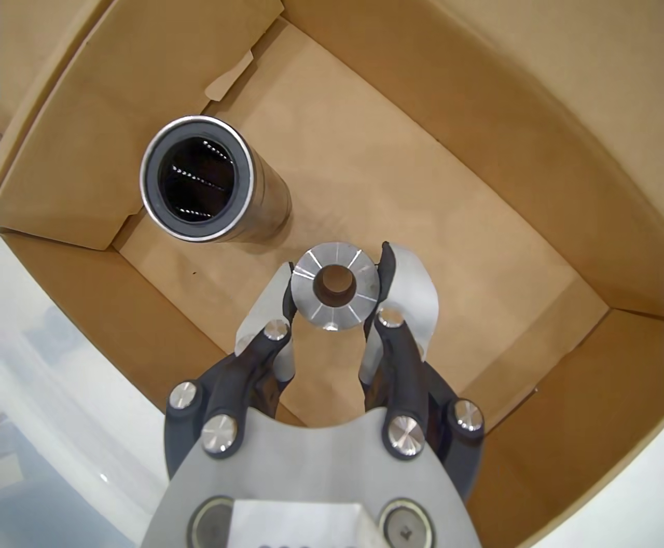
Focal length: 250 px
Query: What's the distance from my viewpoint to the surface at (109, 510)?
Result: 0.209 m or so.
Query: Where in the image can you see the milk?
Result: I don't see any milk in this image.
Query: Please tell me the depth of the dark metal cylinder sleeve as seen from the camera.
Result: Around 0.112 m.
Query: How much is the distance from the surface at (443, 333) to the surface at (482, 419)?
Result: Looks like 0.100 m.
